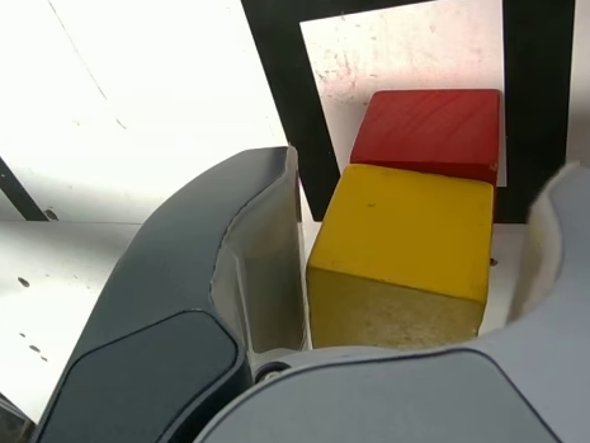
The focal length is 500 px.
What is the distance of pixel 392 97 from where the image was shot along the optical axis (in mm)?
162

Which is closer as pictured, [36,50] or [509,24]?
[509,24]

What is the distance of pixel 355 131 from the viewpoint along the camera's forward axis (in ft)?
0.595

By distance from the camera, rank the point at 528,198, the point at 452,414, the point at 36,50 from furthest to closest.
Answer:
1. the point at 36,50
2. the point at 528,198
3. the point at 452,414

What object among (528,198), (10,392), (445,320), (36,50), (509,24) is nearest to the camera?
(445,320)

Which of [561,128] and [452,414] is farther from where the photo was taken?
[561,128]

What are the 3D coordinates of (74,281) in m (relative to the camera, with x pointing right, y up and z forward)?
(-0.148, -0.040, 0.332)

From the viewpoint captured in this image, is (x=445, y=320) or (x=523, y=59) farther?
(x=523, y=59)

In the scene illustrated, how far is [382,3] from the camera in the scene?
14.7 centimetres

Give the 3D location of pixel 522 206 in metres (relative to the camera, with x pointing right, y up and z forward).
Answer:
(0.083, 0.006, 0.182)

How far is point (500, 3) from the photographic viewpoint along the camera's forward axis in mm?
137

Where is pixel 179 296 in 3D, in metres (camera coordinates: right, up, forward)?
(-0.018, -0.012, 0.079)

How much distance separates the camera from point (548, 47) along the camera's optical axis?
14.1cm

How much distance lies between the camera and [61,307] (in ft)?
1.212

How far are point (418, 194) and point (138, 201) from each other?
0.539 ft

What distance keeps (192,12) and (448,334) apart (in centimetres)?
13.3

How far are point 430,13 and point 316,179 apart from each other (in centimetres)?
8.1

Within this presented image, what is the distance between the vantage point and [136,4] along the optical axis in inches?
6.80

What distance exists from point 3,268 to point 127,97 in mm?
223

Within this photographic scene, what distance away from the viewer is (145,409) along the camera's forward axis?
6.4cm

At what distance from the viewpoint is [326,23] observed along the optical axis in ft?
0.514

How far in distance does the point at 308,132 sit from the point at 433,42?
0.189ft

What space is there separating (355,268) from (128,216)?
0.587ft
